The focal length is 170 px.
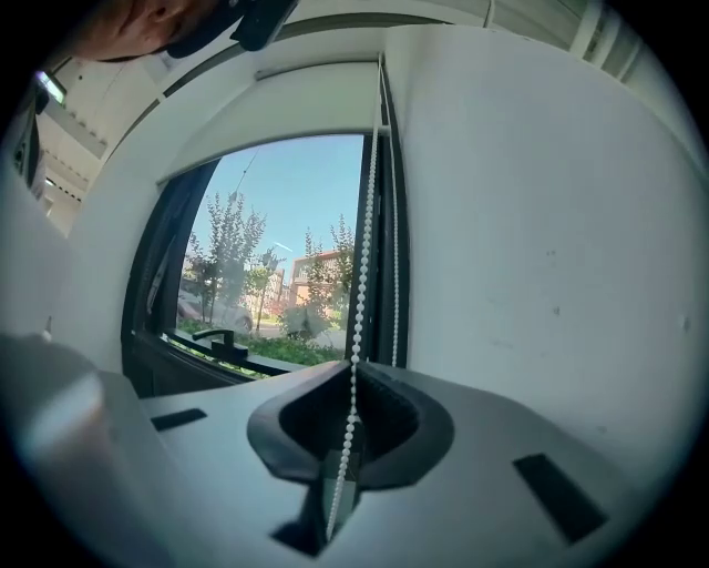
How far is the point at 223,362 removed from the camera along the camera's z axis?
1.070ft

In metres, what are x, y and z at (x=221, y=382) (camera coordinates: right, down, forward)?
(-0.252, 0.188, 0.237)

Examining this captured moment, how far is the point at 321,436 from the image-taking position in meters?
0.068

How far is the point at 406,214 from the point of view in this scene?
0.239 meters

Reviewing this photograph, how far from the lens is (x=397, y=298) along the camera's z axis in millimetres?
216

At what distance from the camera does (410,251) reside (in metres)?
0.227

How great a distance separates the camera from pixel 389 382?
0.245 ft

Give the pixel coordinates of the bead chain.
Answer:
[362, 267]

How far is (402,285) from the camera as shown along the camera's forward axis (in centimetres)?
21.7

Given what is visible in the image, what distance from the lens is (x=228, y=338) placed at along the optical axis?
1.160 feet
